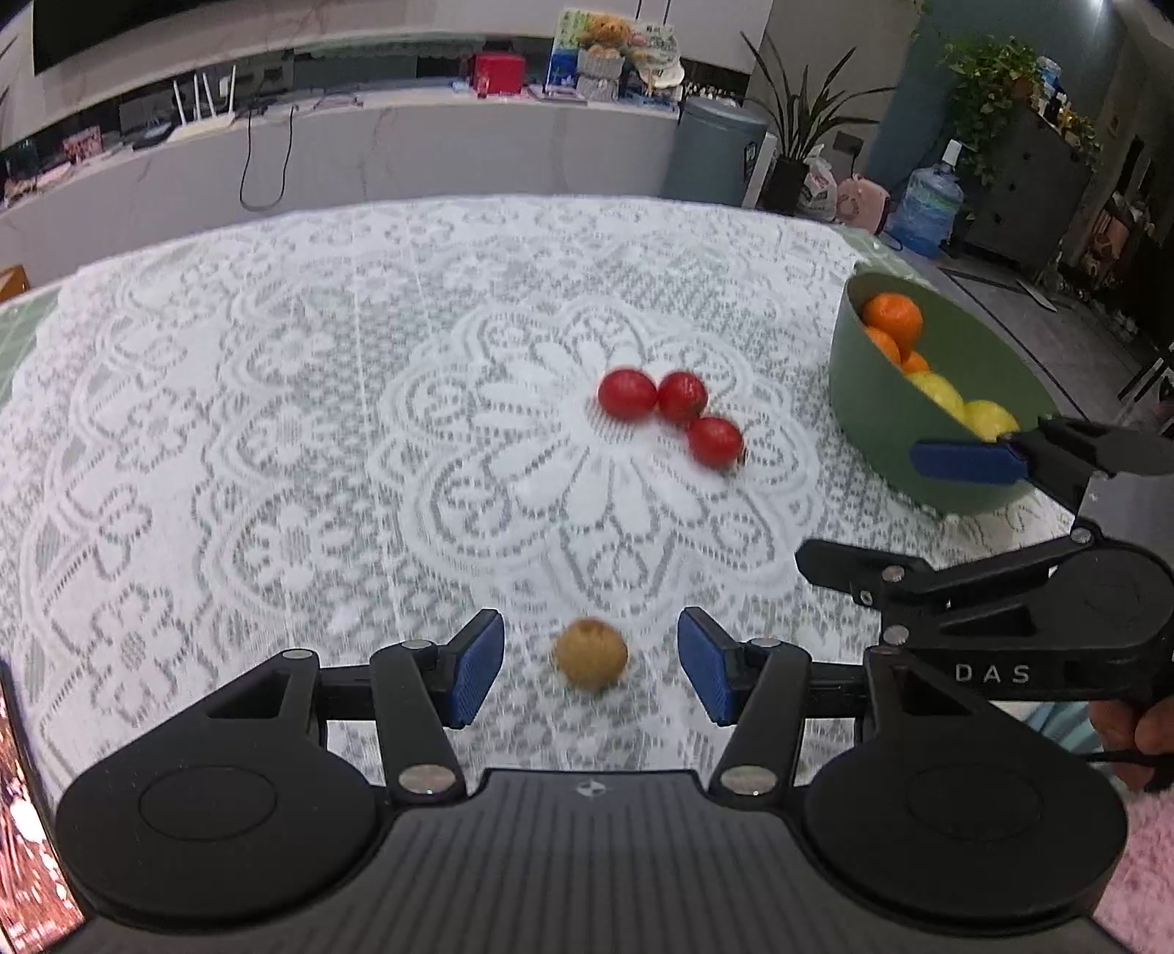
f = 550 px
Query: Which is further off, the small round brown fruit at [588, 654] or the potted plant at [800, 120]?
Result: The potted plant.
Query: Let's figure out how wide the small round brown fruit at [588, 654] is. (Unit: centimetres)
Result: 2.8 centimetres.
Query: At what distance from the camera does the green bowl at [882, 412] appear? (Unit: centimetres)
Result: 27.7 centimetres.
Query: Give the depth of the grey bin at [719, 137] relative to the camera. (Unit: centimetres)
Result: 125.4 centimetres.
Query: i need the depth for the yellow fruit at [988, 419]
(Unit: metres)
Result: 0.301 metres.
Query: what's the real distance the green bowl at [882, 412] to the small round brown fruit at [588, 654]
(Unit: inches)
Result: 8.3 inches.
